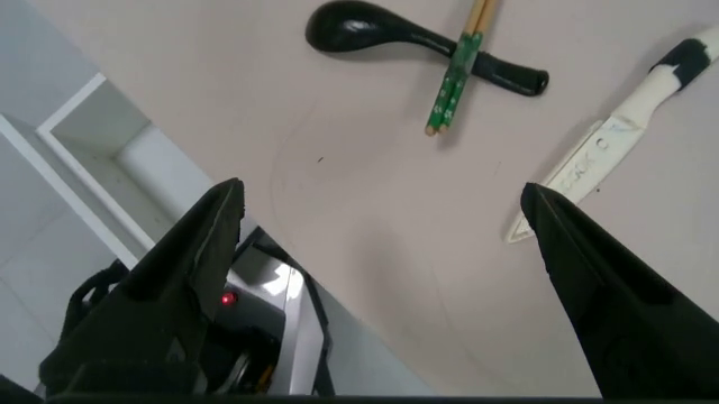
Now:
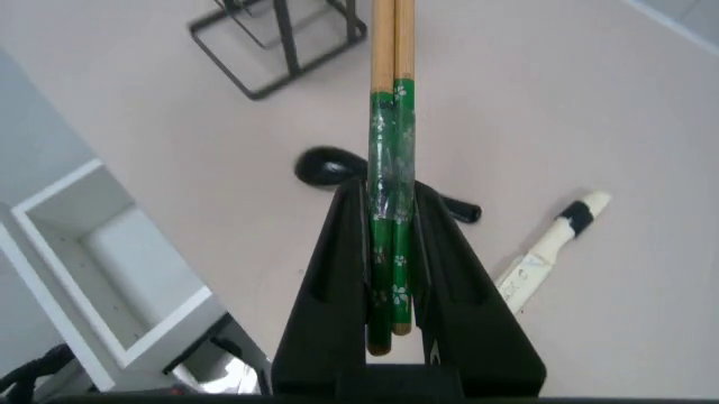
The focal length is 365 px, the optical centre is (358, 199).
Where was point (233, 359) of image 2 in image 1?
[280, 264]
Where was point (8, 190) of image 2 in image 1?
[42, 116]
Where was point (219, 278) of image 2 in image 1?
[230, 174]
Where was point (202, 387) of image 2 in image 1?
[254, 290]
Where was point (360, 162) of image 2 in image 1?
[391, 17]
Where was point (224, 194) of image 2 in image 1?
[225, 75]
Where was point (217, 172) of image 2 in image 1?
[214, 49]
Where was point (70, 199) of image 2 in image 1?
[90, 114]
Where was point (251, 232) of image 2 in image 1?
[262, 118]
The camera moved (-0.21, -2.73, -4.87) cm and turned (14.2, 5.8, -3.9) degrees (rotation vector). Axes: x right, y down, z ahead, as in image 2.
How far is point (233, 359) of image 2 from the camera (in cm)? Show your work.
In image 1: (280, 264)
Lens distortion: small
Corrected for the turn = (280, 264) rotated by (-14.2, -5.8, 3.9) degrees = (224, 360)
Disparity in x = 224 - 233 = -9 px, too small to triangulate
Depth ~ 76.5 cm
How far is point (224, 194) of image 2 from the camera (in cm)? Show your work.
In image 1: (225, 75)
Lens distortion: small
Corrected for the turn = (225, 75) rotated by (-14.2, -5.8, 3.9) degrees = (196, 157)
Disparity in y = 157 - 194 = -37 px
Pixels from centre = 157 - 199 = -42 px
Depth = (focal length * move down - pixels from centre * move ahead) / disparity = (365 * (-2.73) - (-42) * (-4.87)) / (-37) = (-996.45 - 204.54) / (-37) = -1200.99 / (-37) = 32.5 cm
